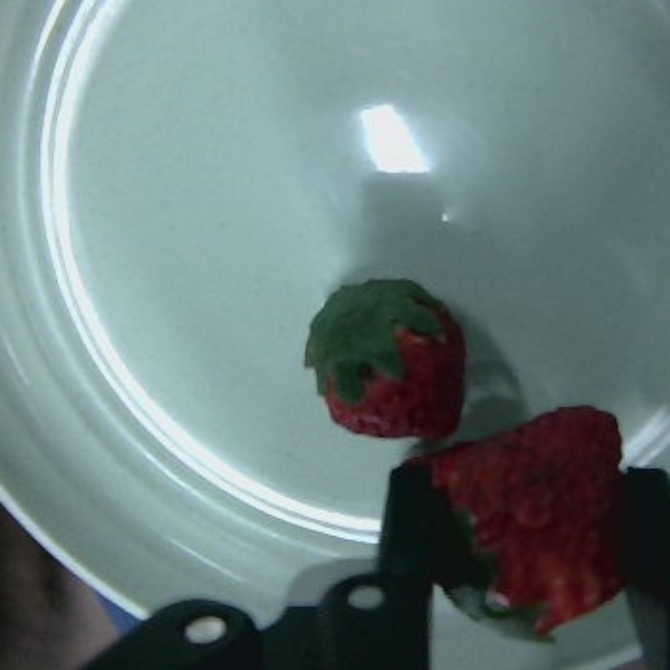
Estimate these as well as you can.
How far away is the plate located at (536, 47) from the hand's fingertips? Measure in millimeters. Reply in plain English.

The plate located at (536, 47) lies roughly 96 millimeters from the fingertips.

